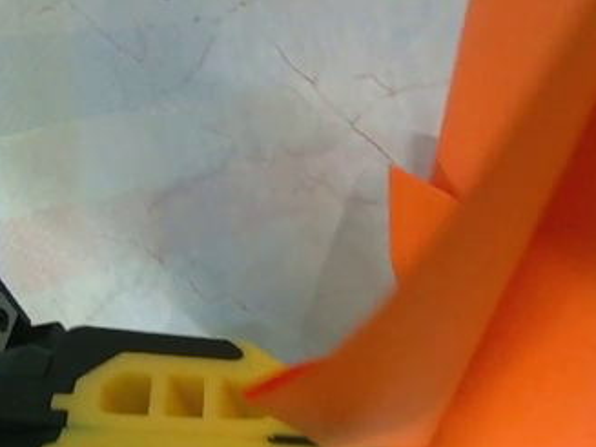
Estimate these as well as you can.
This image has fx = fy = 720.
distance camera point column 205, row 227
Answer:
About 21.7cm.
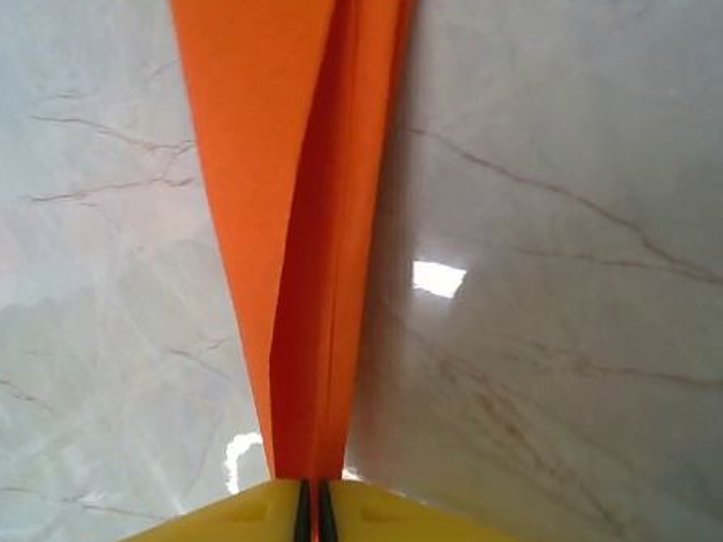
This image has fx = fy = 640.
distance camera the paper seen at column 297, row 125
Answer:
About 7.9cm.
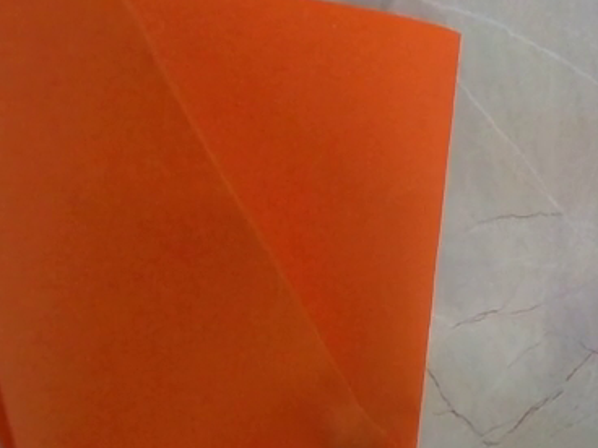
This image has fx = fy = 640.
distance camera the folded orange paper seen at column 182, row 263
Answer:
About 7.4cm.
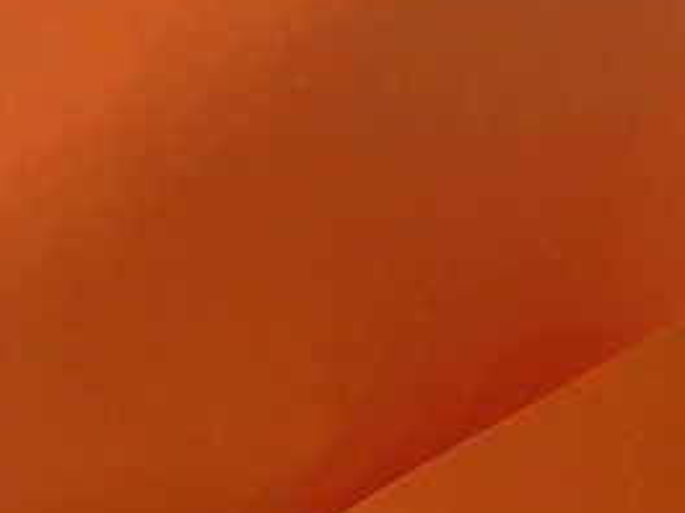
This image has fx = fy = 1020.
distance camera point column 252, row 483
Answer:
About 9.1cm.
